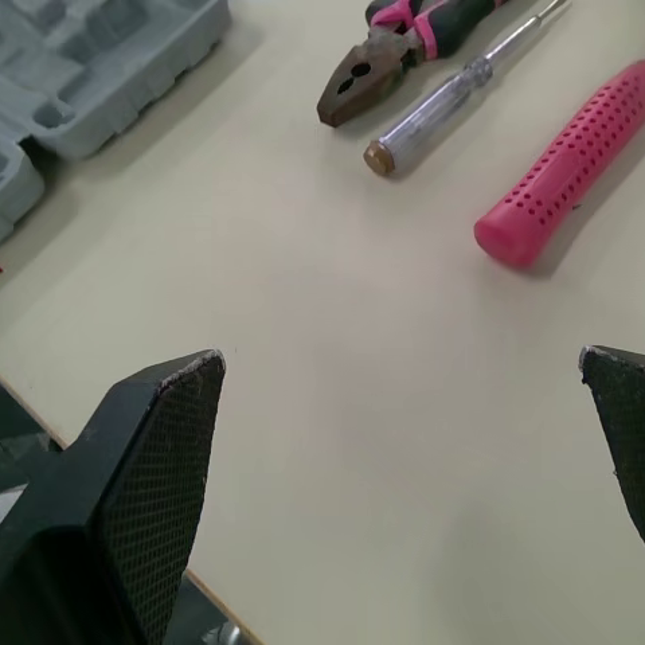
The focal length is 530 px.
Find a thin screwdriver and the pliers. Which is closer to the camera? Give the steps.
Thin screwdriver: pixel (516, 229), depth ≈ 17.1 cm
Pliers: pixel (409, 36), depth ≈ 22.9 cm
Depths: 17.1 < 22.9
Answer: thin screwdriver
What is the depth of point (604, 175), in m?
0.186
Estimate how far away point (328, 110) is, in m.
0.218
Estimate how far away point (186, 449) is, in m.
0.079
